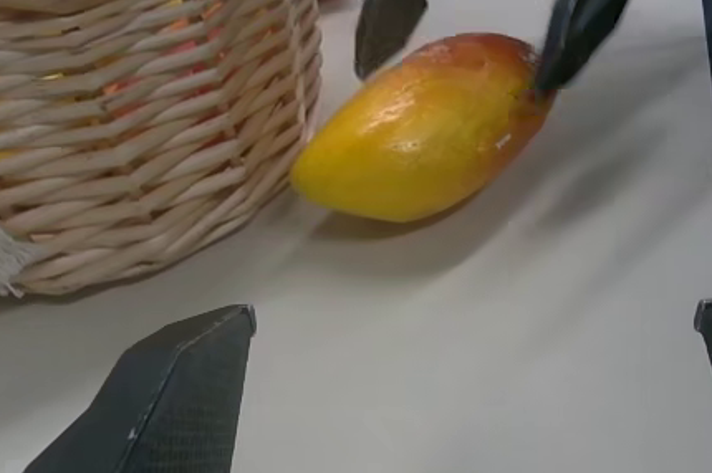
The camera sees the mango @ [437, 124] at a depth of 218 millimetres.
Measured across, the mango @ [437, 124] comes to 54 millimetres.
